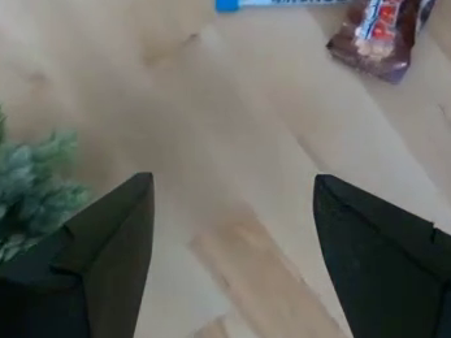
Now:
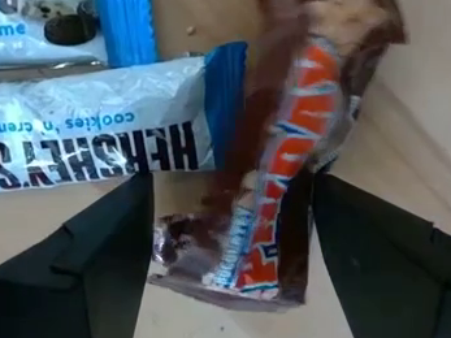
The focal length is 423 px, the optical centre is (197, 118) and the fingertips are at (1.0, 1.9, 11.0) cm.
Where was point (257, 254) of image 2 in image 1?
[383, 26]
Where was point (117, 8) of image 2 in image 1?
out of view
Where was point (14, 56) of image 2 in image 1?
out of view
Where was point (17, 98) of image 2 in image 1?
out of view
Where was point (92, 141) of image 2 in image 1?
out of view
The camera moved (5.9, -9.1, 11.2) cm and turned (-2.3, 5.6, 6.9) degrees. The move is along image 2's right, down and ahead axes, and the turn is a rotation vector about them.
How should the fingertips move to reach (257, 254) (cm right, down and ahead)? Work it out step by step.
Match in image 1: (383, 26)
Lens distortion: small
With the camera's turn undone = (383, 26) rotated by (2.3, -5.6, -6.9) degrees = (324, -7)
Disparity in y = -7 - 254 = -261 px
Pixels from centre = -7 - 118 = -125 px
Depth = (focal length × move down - pixels from centre × move ahead) / disparity = (423 × (-9.1) - (-125) × 11.2) / (-261) = (-3849.3 - (-1400)) / (-261) = -2449.3 / (-261) = 9.4 cm
Right of the camera = (x - centre x) × depth / focal length = (257 - 197) × 9.4 / 423 = 1.3 cm
Down from the camera = (y - centre y) × depth / focal length = (254 - 118) × 9.4 / 423 = 3.0 cm
From the fingertips = (right, down, depth) - fingertips = (1.3, 3.0, 9.4) - (1.0, 1.9, 11.0) = (0.3, 1.1, -1.6) cm
Would the fingertips close on that exact spot? yes
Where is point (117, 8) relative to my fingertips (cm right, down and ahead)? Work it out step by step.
Match in image 1: out of view, so can't triangulate
Depth ≈ 10.0 cm
Right of the camera = (x - centre x) × depth / focal length = (117 - 197) × 10.0 / 423 = -1.9 cm
Down from the camera = (y - centre y) × depth / focal length = (8 - 118) × 10.0 / 423 = -2.6 cm
From the fingertips = (right, down, depth) - fingertips = (-1.9, -2.6, 10.0) - (1.0, 1.9, 11.0) = (-2.9, -4.5, -1.0) cm
Would the fingertips close on that exact spot? no
